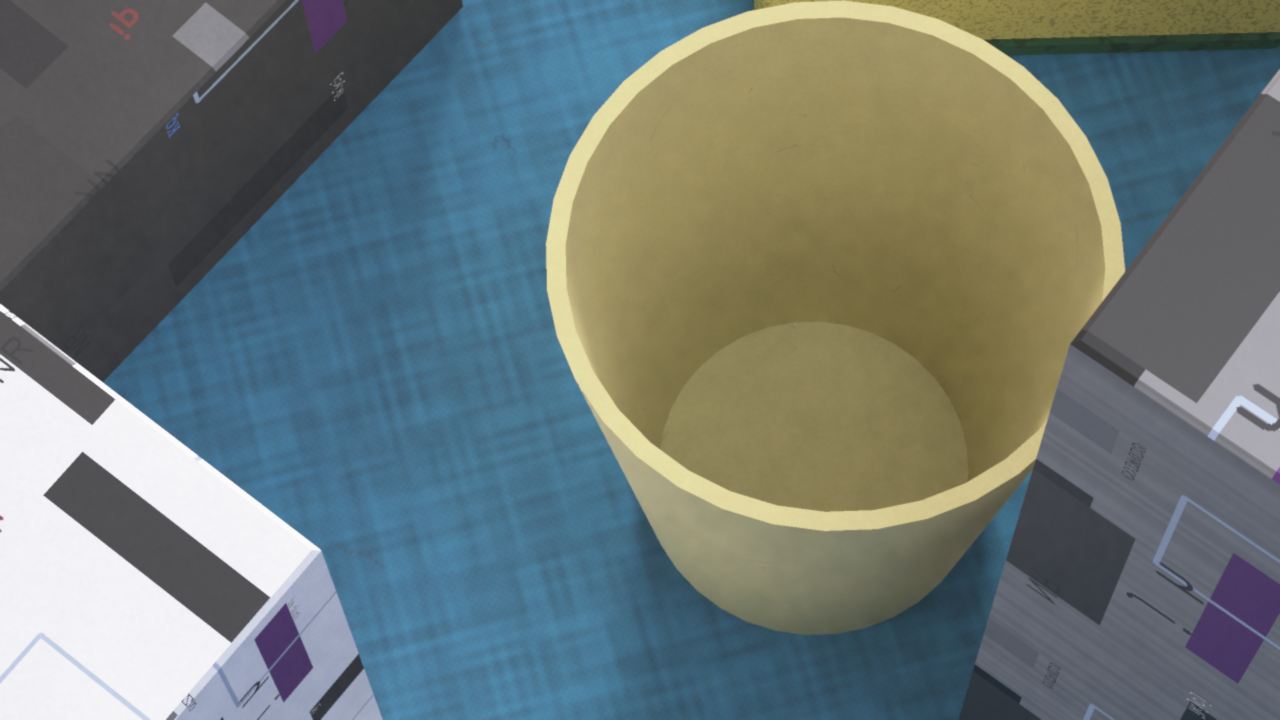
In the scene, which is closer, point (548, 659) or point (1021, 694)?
point (1021, 694)

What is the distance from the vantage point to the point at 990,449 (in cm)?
54.8

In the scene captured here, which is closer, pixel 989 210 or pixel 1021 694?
pixel 1021 694

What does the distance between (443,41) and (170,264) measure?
0.244 ft

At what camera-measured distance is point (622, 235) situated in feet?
1.682

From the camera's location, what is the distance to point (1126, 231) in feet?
1.928

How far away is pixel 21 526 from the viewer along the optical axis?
402mm

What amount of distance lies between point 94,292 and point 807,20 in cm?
14.2

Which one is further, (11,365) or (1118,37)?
(1118,37)

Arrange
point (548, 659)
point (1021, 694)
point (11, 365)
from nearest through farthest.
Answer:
point (11, 365)
point (1021, 694)
point (548, 659)

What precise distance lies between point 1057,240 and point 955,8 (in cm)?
9.4

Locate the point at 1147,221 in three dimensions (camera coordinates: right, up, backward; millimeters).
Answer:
(96, 26, -588)

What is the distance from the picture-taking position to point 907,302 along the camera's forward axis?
1.842 ft

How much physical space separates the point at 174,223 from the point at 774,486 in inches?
4.69

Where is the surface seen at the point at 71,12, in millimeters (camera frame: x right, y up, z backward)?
(-99, 60, -539)

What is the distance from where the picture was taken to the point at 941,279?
0.548 m

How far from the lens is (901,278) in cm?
55.6

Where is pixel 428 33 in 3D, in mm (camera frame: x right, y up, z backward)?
(-41, 63, -601)

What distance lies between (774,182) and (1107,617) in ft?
0.464

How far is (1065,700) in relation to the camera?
0.457m

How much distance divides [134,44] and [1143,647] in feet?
0.713

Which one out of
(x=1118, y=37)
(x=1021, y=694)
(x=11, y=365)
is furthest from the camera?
(x=1118, y=37)

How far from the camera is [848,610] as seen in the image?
53.5 cm
